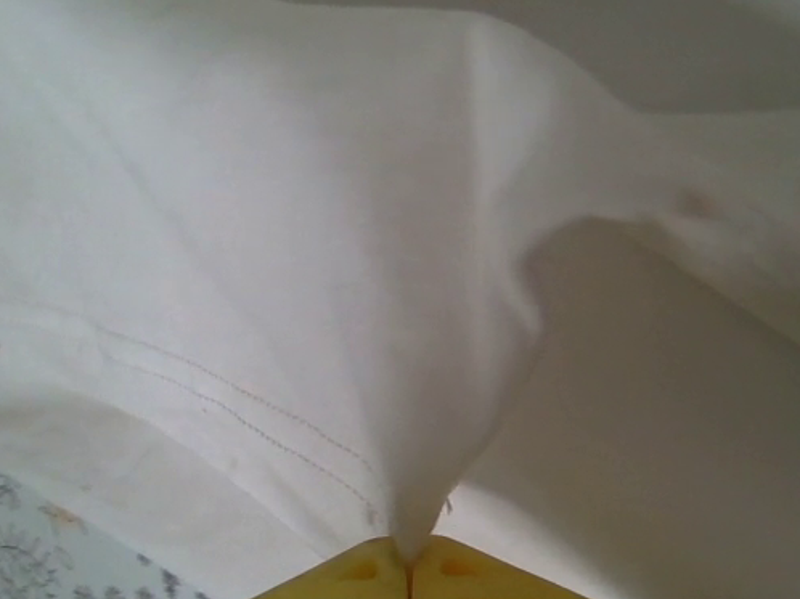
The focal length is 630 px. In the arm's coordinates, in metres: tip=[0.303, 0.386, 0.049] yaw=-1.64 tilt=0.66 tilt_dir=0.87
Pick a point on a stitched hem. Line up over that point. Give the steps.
Stitched hem: at (203, 402)
Spot straight below the gripper: (493, 505)
Offset right in the image ≈ -0.072 m
Offset up in the image ≈ 0.015 m
Image right, in the arm's axes = (cos(yaw), sin(yaw)) = (cos(-1.64), sin(-1.64)) = (-0.069, -0.998)
Image up, in the arm's axes = (-sin(yaw), cos(yaw)) = (0.998, -0.069)
Move = offset right × image right + offset up × image up = -0.072 × (-0.069, -0.998) + 0.015 × (0.998, -0.069) = (0.020, 0.071) m
New position = tip + move = (0.303, 0.386) + (0.020, 0.071) = (0.323, 0.457) m
Length of the move = √(0.020² + 0.071²) = 0.074 m
Already lined up (within 0.02 m)? 0.074 ≥ 0.02, so no
